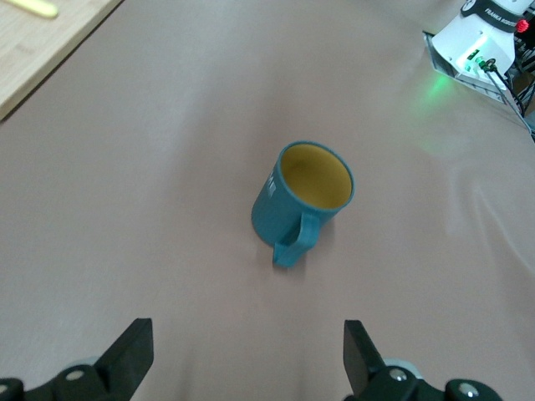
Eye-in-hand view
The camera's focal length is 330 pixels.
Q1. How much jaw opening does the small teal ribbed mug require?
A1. Around 0.066 m across.

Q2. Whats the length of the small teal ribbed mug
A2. My estimate is 0.116 m.

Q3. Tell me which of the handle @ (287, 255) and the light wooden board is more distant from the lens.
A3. The light wooden board is the farther one.

